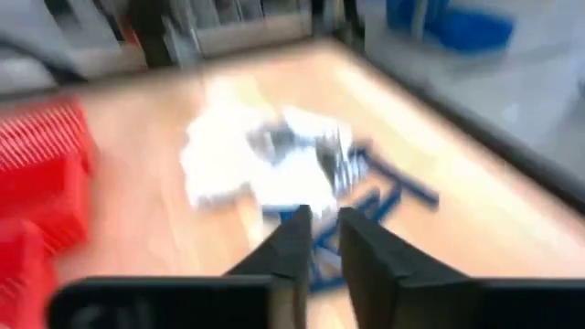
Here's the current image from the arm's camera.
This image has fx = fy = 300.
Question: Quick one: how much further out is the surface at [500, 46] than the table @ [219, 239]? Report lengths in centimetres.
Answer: 238.1 cm

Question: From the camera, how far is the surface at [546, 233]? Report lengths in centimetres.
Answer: 26.9 cm

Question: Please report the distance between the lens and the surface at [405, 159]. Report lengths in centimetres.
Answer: 35.6 cm

